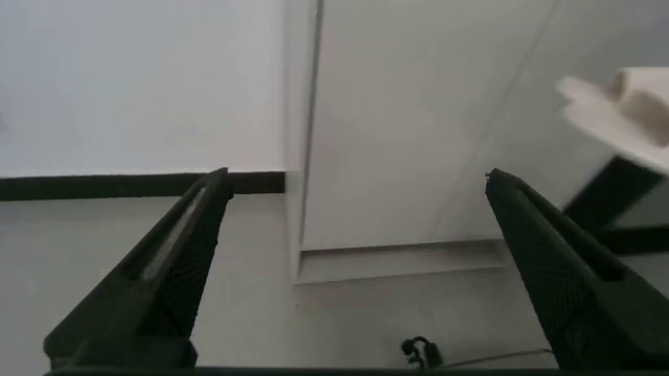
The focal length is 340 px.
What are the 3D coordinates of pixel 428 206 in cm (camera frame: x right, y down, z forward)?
(17.8, 2.4, 62.9)

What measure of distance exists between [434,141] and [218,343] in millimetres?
541

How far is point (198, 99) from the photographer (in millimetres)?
710

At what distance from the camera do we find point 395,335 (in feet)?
2.308

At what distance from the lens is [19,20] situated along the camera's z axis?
55.7cm

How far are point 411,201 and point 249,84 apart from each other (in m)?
0.408

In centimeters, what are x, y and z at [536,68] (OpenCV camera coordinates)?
(27.3, -16.7, 44.5)

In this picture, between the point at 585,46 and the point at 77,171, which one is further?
the point at 77,171

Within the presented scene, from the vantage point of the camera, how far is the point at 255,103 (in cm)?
73.9

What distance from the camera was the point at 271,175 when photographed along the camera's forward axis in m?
0.880

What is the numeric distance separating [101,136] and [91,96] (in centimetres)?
9.7

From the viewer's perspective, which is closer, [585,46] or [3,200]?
[585,46]

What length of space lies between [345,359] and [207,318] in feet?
0.939

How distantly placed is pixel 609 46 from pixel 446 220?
0.373 meters

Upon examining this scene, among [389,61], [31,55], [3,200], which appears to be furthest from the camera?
[3,200]

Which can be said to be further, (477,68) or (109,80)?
(109,80)

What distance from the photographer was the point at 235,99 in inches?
28.48

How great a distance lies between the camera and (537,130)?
529 mm

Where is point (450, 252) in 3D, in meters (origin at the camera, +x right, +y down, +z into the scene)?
(0.294, 0.147, 0.841)

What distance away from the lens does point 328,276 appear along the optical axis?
2.504 ft

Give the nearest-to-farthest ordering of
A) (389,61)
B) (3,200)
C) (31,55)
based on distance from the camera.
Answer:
(389,61), (31,55), (3,200)

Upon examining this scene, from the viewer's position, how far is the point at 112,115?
70.0 centimetres

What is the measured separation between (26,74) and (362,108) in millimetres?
637
